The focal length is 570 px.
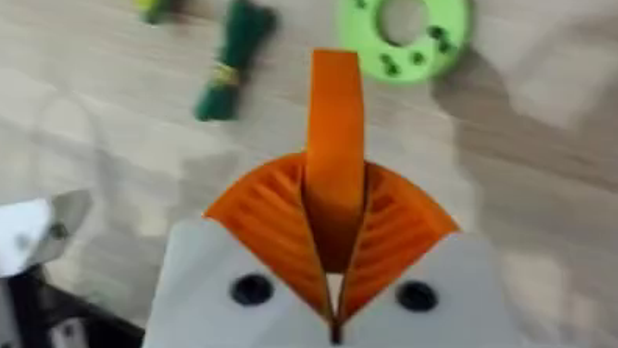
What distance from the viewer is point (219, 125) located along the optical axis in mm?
469

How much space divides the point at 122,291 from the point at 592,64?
43.7 cm

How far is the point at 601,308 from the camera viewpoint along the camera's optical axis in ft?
1.225

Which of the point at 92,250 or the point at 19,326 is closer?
the point at 19,326

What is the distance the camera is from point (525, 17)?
0.363m

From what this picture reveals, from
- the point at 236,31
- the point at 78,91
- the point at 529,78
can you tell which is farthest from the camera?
the point at 78,91

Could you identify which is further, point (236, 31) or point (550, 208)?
point (236, 31)

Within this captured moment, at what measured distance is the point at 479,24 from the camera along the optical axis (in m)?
0.374

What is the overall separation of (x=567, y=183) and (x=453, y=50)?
114 mm

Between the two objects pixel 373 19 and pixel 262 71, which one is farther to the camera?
pixel 262 71

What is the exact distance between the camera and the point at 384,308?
13.6 centimetres

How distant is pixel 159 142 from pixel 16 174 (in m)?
0.181

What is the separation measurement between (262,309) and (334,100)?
0.077 m

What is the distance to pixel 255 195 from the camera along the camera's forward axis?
17.7 centimetres

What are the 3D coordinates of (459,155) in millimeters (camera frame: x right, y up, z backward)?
(105, 13, -395)

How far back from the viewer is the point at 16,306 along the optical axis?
1.120ft

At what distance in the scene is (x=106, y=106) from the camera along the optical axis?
51.3cm

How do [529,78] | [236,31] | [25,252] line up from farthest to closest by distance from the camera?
[236,31] → [529,78] → [25,252]

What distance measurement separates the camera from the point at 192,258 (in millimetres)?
153

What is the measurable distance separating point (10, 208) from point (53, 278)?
0.923 feet

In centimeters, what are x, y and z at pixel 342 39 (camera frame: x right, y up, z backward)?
(2.3, 9.4, -39.3)

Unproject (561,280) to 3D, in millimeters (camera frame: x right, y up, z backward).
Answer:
(167, -70, -381)

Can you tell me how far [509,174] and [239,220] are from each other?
265 millimetres
